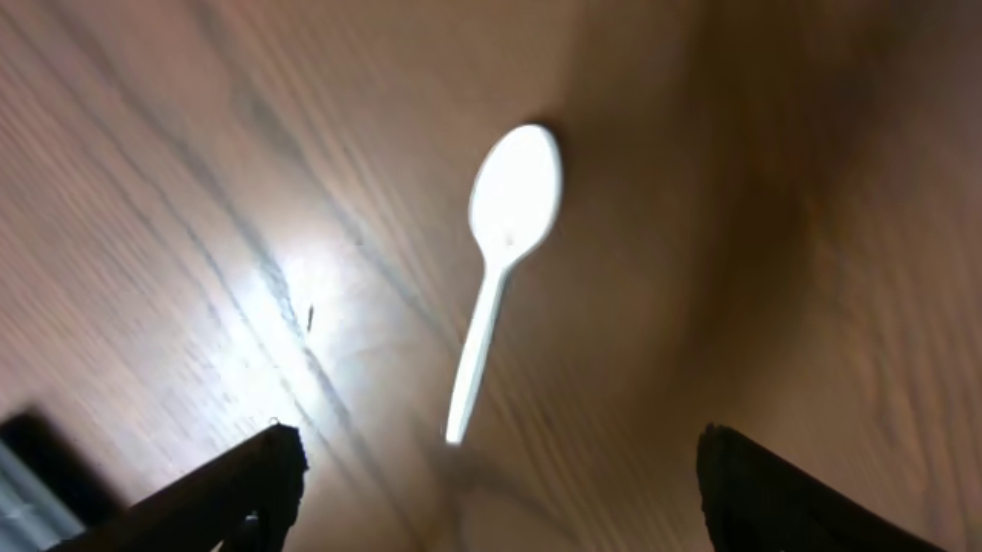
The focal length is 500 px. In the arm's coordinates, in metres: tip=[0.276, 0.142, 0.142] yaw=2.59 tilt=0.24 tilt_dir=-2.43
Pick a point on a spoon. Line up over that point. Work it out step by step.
Spoon: at (516, 192)
Where the gripper would land: (469, 273)
Gap right in the picture: about 0.021 m
Gap up in the picture: about 0.041 m
Picture right, in the arm's axes = (cos(yaw), sin(yaw)) = (cos(2.59), sin(2.59)) = (-0.852, 0.524)
Picture up, in the arm's axes = (-sin(yaw), cos(yaw)) = (-0.524, -0.852)
Move = gap right * picture right + gap up * picture up = 0.021 * (-0.852, 0.524) + 0.041 * (-0.524, -0.852) = (-0.039, -0.024) m
Target = tip + move = (0.276, 0.142) + (-0.039, -0.024) = (0.237, 0.118) m
Distance to move = sqrt((-0.039)^2 + (-0.024)^2) = 0.046 m
Lined up before the move (within 0.02 m)? 0.046 >= 0.02, so no
